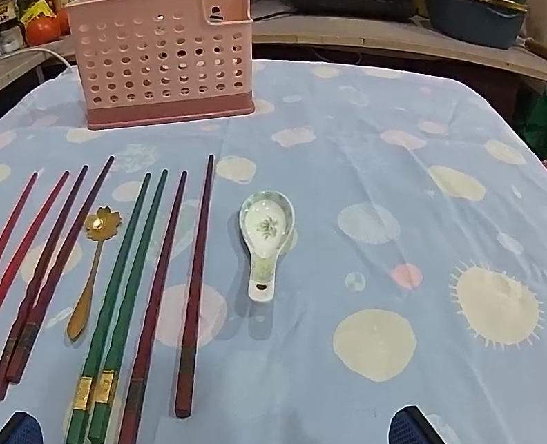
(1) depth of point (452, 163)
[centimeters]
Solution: approx. 38.2 cm
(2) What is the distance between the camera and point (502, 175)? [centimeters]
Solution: approx. 37.5 cm
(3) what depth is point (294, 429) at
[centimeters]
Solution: approx. 18.1 cm
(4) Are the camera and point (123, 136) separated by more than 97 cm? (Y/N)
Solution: N
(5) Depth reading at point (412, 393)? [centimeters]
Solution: approx. 19.6 cm
